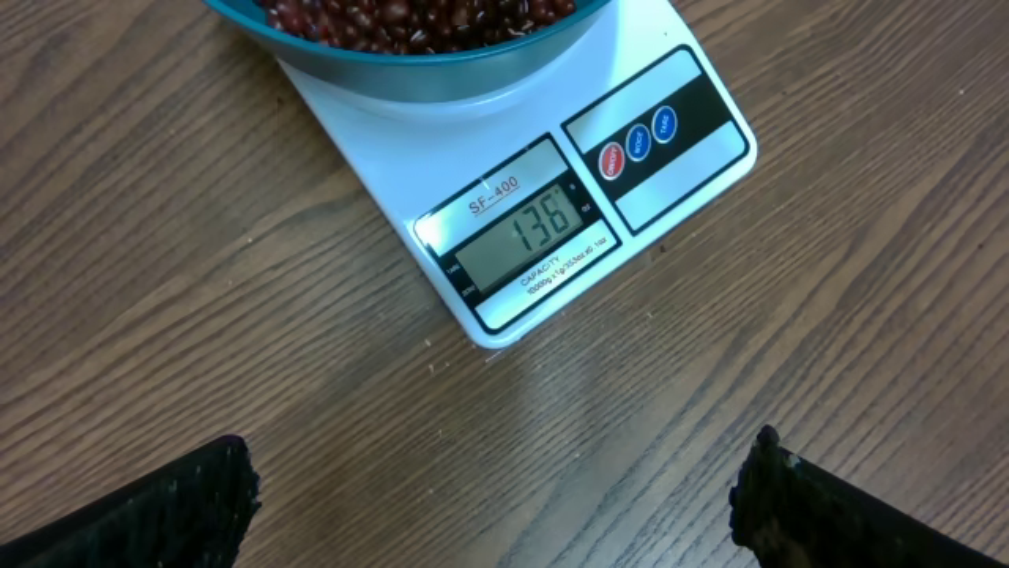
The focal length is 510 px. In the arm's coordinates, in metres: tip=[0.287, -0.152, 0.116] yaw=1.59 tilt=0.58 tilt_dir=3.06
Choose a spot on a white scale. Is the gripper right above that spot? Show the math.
White scale: pixel (678, 142)
Spot straight below the gripper: (483, 398)
Gap right in the image ≈ 0.081 m
Gap up in the image ≈ 0.109 m
Image right, in the arm's axes = (cos(yaw), sin(yaw)) = (cos(1.59), sin(1.59)) = (-0.019, 1.000)
Image up, in the arm's axes = (-sin(yaw), cos(yaw)) = (-1.000, -0.019)
Move = gap right × image right + gap up × image up = 0.081 × (-0.019, 1.000) + 0.109 × (-1.000, -0.019) = (-0.111, 0.079) m
Target = tip + move = (0.287, -0.152) + (-0.111, 0.079) = (0.176, -0.073) m
Distance to move = √((-0.111)² + 0.079²) = 0.136 m
Lined up (within 0.02 m)? 0.136 ≥ 0.02, so no
